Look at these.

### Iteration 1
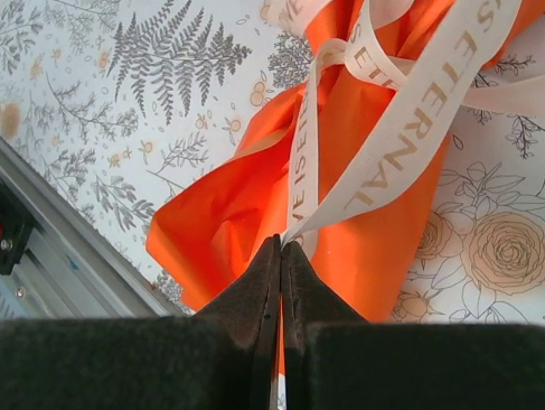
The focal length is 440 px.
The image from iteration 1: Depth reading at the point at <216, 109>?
approximately 12.5 inches

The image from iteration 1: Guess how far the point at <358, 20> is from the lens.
approximately 7.0 inches


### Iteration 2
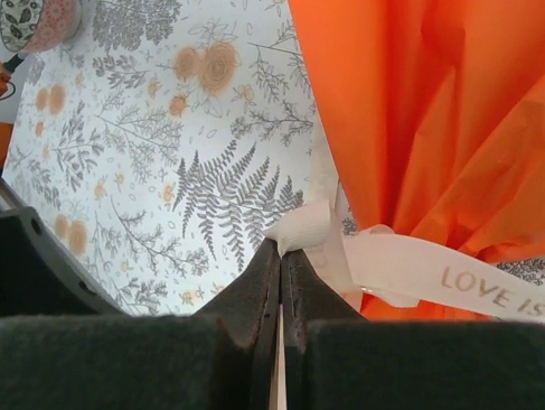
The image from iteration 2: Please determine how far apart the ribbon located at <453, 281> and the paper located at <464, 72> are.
approximately 3.7 inches


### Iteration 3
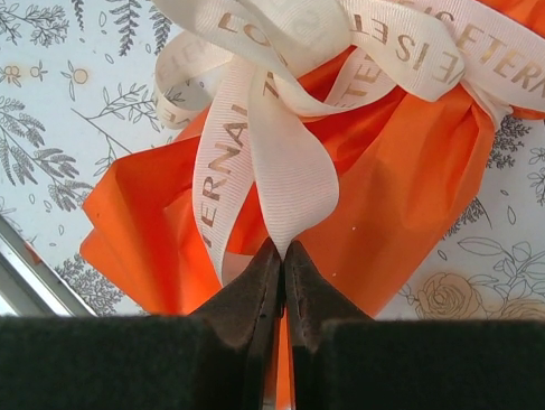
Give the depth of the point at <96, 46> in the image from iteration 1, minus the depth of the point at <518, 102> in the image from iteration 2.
9.3 inches


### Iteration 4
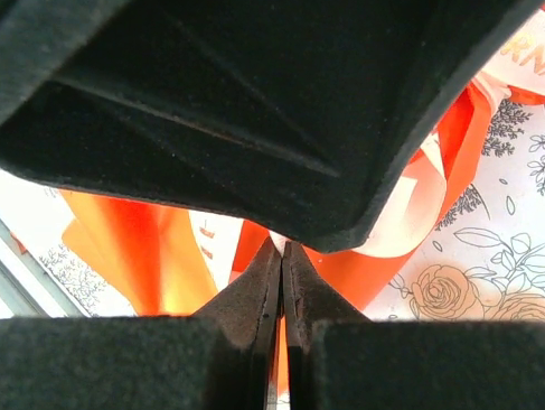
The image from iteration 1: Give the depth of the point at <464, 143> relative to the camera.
approximately 8.7 inches

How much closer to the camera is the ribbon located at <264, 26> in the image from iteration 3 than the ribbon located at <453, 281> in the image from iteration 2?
1.7 inches


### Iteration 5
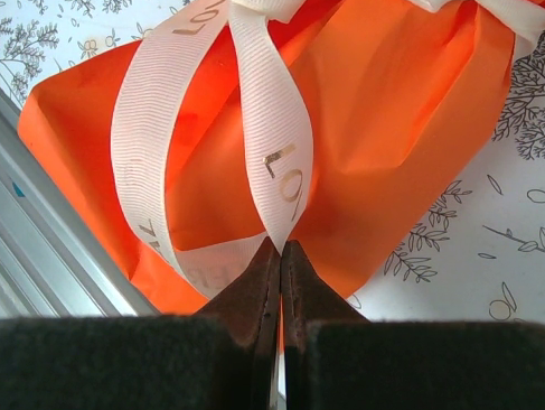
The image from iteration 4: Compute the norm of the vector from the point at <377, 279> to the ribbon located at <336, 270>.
approximately 0.7 inches

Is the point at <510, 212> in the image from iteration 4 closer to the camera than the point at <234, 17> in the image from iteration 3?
no

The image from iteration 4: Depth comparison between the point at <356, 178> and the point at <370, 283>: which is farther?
the point at <370, 283>

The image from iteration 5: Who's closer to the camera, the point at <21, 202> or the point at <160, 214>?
the point at <160, 214>

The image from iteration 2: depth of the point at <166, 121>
approximately 16.4 inches

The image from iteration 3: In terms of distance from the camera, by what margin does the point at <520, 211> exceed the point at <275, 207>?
approximately 3.1 inches

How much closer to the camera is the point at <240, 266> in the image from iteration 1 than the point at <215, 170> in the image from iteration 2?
5.7 inches

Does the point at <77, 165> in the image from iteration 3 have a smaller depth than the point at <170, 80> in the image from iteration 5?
no

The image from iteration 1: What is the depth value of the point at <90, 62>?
approximately 16.1 inches

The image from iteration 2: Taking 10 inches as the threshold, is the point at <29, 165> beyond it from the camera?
yes

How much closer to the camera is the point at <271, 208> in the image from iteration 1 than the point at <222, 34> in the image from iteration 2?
6.6 inches

